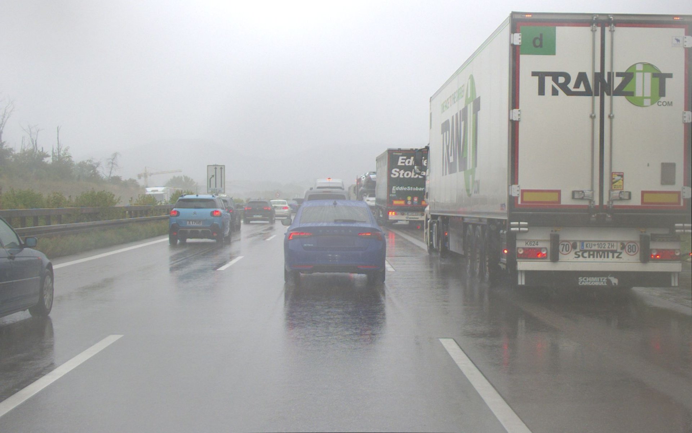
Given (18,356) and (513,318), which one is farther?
(513,318)

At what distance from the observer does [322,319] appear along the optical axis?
20301 mm

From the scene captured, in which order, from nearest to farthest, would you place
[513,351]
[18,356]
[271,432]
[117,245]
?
[271,432], [18,356], [513,351], [117,245]

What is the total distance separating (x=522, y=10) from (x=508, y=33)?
1.60m

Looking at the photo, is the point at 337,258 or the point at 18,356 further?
the point at 337,258

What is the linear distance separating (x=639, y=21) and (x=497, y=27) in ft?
6.45

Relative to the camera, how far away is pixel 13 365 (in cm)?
1164

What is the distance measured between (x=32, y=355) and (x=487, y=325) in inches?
283

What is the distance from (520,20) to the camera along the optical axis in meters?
17.2

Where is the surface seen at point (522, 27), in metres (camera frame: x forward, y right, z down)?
(16.89, 2.44, -2.51)

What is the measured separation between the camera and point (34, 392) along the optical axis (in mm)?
9574

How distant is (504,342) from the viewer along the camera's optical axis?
16.9m

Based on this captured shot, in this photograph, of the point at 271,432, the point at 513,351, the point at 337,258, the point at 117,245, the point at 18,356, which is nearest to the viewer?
the point at 271,432

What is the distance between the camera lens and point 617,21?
55.4ft

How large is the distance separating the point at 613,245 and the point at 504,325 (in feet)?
6.21

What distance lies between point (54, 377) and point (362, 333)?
1044 centimetres

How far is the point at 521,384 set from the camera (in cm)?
1684

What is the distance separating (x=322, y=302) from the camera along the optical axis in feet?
66.4

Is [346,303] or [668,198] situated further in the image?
[346,303]

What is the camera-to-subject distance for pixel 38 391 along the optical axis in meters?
9.62

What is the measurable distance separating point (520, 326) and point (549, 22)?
4.14 metres

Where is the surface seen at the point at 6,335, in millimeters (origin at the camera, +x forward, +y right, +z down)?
(11760, -3212, 1163)

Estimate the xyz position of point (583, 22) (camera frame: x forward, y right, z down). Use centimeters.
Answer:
(1692, 329, -258)
